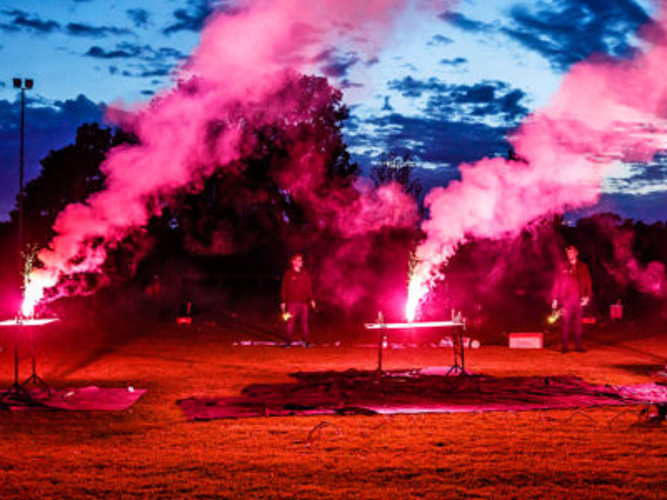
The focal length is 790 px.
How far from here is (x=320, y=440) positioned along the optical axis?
8933mm

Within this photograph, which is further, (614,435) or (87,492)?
(614,435)

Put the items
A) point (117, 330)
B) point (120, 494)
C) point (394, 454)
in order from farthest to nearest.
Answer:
point (117, 330), point (394, 454), point (120, 494)

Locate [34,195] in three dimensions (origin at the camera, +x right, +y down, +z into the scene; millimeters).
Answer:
(-16523, -3017, 45047)

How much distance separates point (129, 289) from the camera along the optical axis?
37.0 metres

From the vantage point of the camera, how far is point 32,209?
149 feet

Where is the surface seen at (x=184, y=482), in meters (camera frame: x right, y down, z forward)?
(-1.34, 2.11, 7.28)

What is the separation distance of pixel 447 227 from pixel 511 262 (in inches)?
715

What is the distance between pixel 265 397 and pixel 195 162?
2375 centimetres

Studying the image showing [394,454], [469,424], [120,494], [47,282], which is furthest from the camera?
[47,282]

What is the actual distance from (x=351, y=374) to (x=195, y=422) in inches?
172

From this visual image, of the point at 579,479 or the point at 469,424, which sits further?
the point at 469,424

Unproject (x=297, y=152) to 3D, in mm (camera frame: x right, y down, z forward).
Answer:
(-1542, -4262, 34503)

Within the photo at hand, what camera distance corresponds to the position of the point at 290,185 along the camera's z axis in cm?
3552

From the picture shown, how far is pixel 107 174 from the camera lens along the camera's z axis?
36.6m

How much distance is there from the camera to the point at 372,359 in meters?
17.7

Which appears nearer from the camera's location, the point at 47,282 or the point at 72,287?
the point at 47,282

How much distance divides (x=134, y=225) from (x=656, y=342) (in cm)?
2060

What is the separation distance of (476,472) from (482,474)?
0.26ft

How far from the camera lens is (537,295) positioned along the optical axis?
1329 inches

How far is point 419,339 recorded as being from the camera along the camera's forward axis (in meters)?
22.8

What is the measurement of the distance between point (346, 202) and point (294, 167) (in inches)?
109

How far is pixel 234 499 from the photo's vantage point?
673cm
